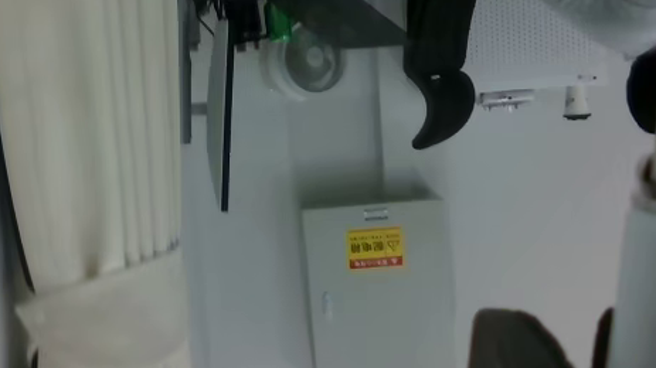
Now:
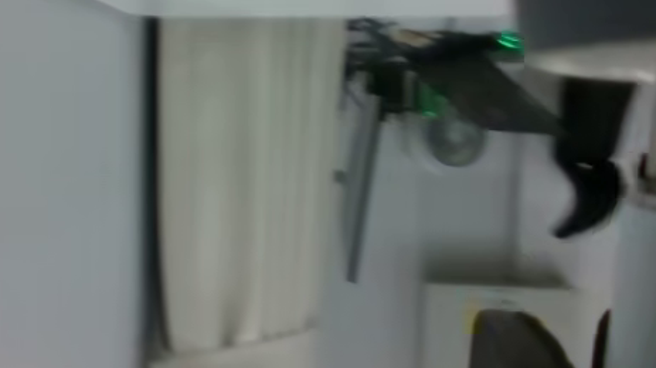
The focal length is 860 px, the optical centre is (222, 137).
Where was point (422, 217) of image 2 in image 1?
[292, 145]
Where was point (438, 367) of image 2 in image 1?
[322, 287]
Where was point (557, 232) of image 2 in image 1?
[416, 144]
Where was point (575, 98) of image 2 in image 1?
[418, 8]
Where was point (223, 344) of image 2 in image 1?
[87, 276]
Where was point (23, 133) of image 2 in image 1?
out of view
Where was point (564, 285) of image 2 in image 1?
[431, 195]
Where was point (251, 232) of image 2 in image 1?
[101, 158]
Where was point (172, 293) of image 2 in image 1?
[27, 232]
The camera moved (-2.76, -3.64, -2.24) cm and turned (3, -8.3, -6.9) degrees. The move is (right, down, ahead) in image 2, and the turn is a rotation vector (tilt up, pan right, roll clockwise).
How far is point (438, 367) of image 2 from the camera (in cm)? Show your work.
In image 1: (322, 287)
Lens distortion: small
With the camera's turn undone = (322, 287) rotated by (-3, 8.3, 6.9) degrees = (430, 358)
Disparity in y = 358 - 367 = -9 px, too small to triangulate
Depth ~ 342.7 cm
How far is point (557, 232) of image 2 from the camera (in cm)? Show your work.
In image 1: (416, 144)
Lens distortion: small
With the camera's turn undone = (416, 144) rotated by (-3, 8.3, 6.9) degrees = (548, 223)
Disparity in x = 548 - 557 = -9 px, too small to triangulate
Depth ~ 322.9 cm
